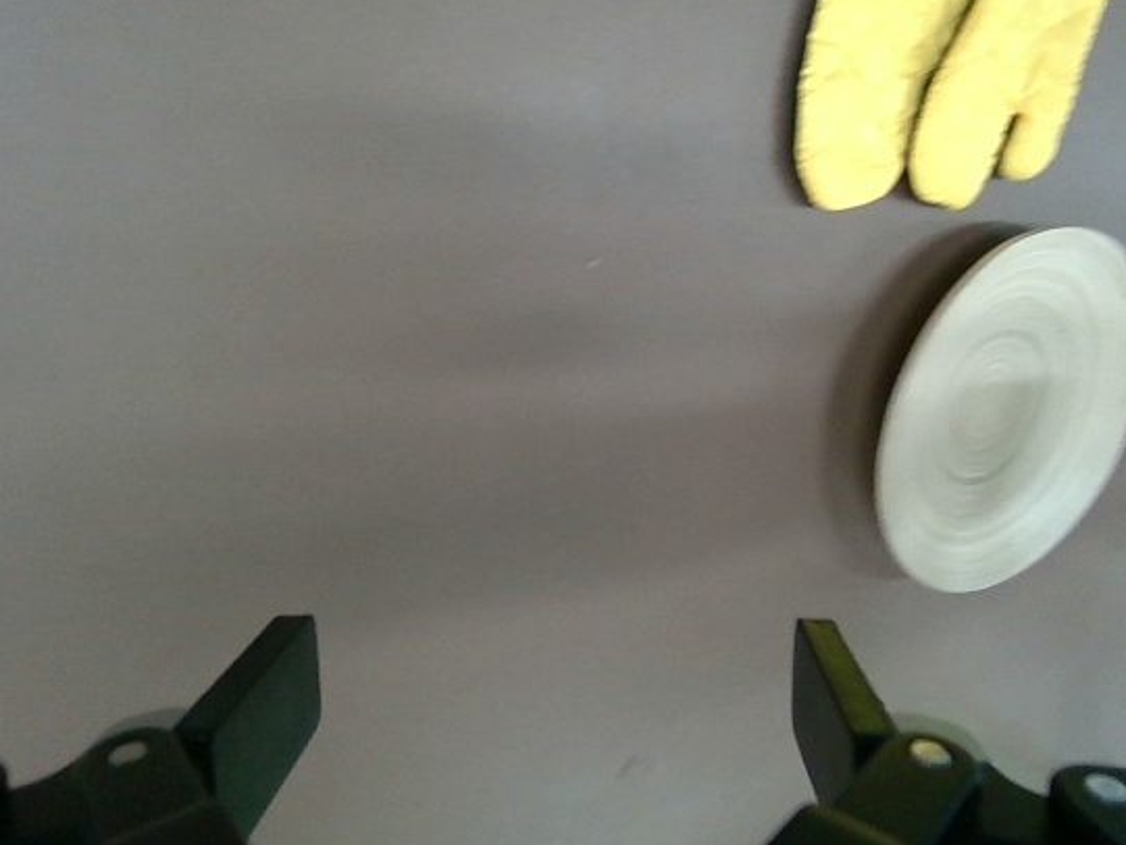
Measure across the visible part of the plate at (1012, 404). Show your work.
Real span ≈ 29.8 cm
Edge pixels: (929, 586), (1095, 231)
Apparent span = √((1095 - 929)² + (586 - 231)²) = 392 px
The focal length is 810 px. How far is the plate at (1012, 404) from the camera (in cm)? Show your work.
Depth = focal length · real span / apparent span = 810 · 29.8 / 392 = 61.6 cm
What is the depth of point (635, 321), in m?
0.488
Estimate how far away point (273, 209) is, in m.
0.375
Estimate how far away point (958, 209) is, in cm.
59.2
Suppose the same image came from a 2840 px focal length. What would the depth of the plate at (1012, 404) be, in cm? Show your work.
Depth = focal length · real span / apparent span = 2840 · 29.8 / 392 = 215.9 cm
